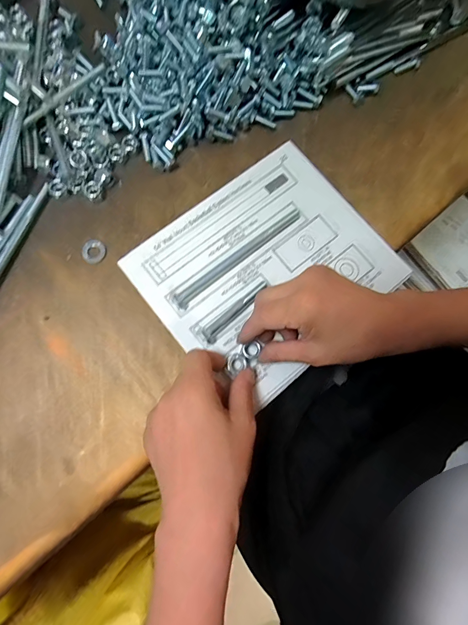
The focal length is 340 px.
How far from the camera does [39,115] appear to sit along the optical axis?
1.165 ft

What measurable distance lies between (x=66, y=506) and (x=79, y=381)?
10.8 centimetres

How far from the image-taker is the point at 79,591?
2.018 feet

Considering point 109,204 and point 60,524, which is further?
point 109,204

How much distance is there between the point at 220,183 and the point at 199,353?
20.4 cm

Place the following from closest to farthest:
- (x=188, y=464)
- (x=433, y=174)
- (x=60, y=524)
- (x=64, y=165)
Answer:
(x=188, y=464) → (x=60, y=524) → (x=64, y=165) → (x=433, y=174)

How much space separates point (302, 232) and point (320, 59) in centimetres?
19.1

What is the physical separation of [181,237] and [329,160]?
194 millimetres

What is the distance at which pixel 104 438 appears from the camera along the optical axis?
31.6 cm

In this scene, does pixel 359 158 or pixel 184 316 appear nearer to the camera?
pixel 184 316

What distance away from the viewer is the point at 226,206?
1.150ft

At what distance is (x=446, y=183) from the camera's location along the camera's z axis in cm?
38.5

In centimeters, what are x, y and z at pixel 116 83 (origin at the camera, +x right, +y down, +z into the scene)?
(-13.2, -25.8, 38.4)

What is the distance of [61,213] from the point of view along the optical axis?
35.8cm

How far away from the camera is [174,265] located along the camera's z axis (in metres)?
0.337

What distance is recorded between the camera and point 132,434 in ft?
1.037

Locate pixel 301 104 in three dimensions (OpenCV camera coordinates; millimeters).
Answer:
(79, -242, 397)

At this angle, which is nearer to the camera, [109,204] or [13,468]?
[13,468]

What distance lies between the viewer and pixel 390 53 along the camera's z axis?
401 millimetres

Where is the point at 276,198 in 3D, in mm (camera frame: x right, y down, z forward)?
(44, -119, 357)

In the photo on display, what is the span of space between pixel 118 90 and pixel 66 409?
0.341m

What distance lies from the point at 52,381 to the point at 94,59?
363 mm

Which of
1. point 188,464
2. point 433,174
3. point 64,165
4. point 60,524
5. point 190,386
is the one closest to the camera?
point 188,464
